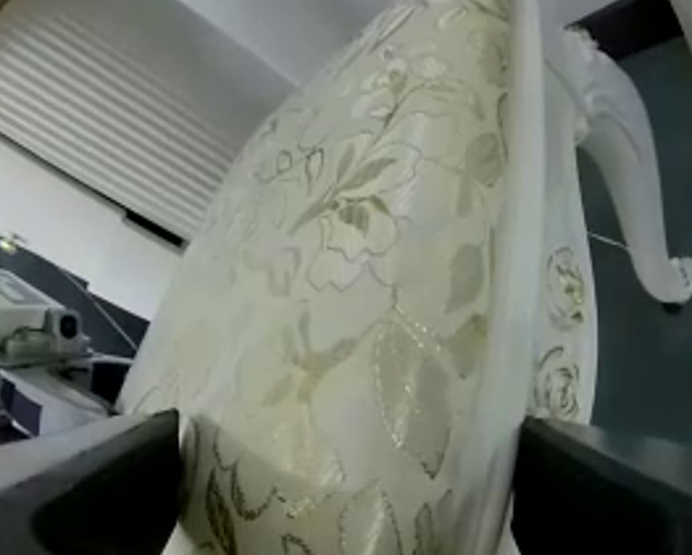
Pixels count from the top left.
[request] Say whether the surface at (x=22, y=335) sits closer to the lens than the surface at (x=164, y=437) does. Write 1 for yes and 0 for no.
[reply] 0
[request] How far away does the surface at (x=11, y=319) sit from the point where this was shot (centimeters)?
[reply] The camera is separated from the surface at (x=11, y=319) by 22.6 centimeters.
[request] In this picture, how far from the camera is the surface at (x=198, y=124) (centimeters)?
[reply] The distance from the camera to the surface at (x=198, y=124) is 38.8 centimeters.
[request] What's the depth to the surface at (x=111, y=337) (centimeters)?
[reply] In this image, the depth of the surface at (x=111, y=337) is roughly 172.0 centimeters.
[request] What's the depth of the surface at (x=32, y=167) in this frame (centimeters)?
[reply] The estimated depth of the surface at (x=32, y=167) from the camera is 32.9 centimeters.
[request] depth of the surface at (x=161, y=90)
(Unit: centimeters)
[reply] From the lens, the surface at (x=161, y=90) is about 36.4 centimeters away.
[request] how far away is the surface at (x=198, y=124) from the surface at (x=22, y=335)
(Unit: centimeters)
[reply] Taking depth into account, the surface at (x=22, y=335) and the surface at (x=198, y=124) are 26.6 centimeters apart.
